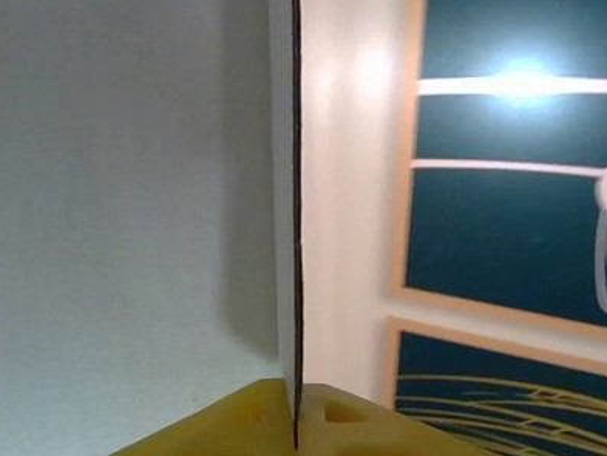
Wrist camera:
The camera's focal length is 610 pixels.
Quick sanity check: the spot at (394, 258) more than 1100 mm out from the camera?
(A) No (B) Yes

A

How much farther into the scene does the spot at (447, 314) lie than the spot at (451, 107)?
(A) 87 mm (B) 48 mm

A

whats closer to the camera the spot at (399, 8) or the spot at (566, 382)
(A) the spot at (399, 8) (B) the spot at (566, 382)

A

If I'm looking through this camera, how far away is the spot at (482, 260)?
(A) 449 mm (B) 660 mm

A

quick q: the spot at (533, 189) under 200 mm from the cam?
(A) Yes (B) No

B

